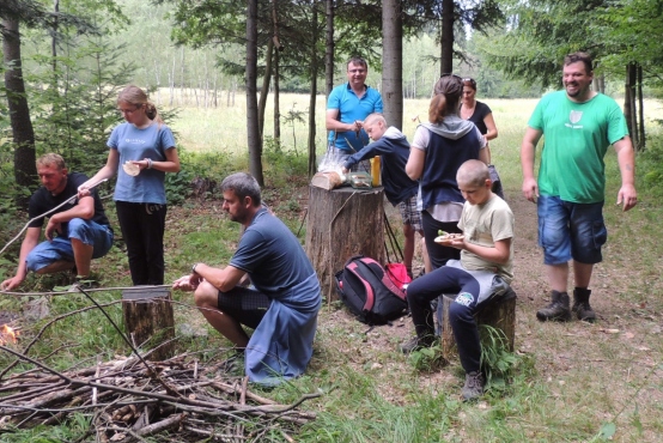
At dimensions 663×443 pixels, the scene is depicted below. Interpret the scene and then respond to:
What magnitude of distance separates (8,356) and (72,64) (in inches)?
275

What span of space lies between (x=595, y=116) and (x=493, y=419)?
8.52 ft

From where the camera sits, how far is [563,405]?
3.49 m

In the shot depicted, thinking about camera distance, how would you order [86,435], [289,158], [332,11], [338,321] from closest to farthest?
[86,435] < [338,321] < [332,11] < [289,158]

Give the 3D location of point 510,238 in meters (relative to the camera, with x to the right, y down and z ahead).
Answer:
(1.18, 0.11, 3.81)

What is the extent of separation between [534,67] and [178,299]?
14379 millimetres

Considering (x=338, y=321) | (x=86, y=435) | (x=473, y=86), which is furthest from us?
(x=473, y=86)

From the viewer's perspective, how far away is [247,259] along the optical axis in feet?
12.9

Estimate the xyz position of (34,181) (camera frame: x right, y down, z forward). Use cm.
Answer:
(-477, -65, 952)

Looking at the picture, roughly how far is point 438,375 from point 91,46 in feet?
27.6

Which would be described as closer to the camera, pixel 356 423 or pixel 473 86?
pixel 356 423

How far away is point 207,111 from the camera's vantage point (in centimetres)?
3336

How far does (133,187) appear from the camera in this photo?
16.8 ft

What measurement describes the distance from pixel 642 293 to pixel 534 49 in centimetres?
1275

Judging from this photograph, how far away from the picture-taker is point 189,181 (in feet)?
37.2

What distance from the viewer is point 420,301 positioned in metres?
4.13

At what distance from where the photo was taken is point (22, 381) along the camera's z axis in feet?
11.5

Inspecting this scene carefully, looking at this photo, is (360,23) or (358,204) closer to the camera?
(358,204)

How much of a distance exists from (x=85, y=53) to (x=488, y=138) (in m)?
7.03

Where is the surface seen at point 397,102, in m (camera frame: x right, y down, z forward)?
(0.92, -1.64, 7.97)

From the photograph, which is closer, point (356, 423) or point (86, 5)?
point (356, 423)

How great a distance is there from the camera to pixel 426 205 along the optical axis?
15.1 ft

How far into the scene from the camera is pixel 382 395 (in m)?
3.74
